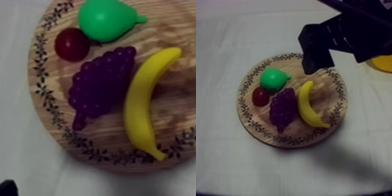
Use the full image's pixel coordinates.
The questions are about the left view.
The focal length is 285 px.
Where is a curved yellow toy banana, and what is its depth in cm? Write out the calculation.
Pixel: (143, 101)
Edges: (141, 149), (156, 52)
Span in the image = sqrt((156 - 141)**2 + (149 - 52)**2) = 98 px
Actual span ~ 12.8 cm
Depth = focal length * actual span / span in the image = 285 * 12.8 / 98 = 37.2 cm
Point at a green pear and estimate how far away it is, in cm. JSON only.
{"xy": [106, 17], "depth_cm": 34.2}
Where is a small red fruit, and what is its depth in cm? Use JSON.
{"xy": [72, 43], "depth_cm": 36.1}
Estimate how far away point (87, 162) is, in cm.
39.1
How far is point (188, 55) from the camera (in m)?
0.374
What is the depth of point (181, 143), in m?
0.371
